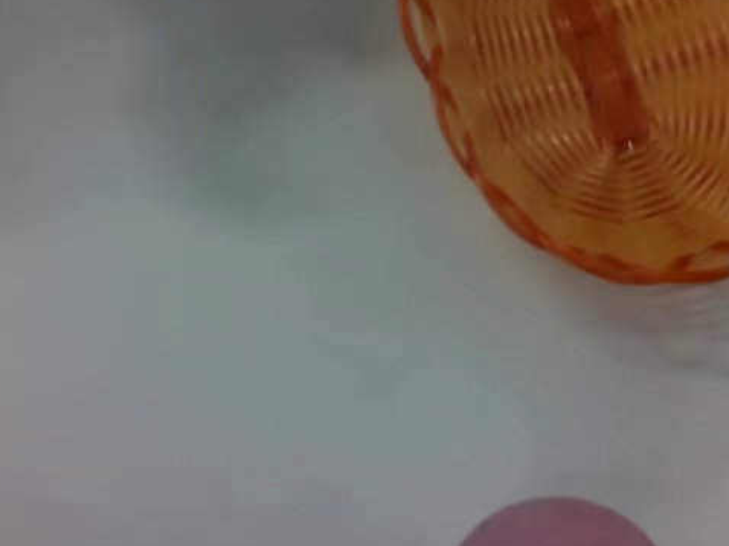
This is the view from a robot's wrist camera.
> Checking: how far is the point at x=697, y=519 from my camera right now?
27.6 centimetres
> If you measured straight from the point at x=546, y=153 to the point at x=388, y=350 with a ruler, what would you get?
8.1 centimetres
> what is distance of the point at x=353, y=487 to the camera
28.2 centimetres
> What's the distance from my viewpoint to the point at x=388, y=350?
29.1 centimetres
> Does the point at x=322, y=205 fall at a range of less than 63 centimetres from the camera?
Yes
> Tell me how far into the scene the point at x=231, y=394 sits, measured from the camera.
29.0 centimetres
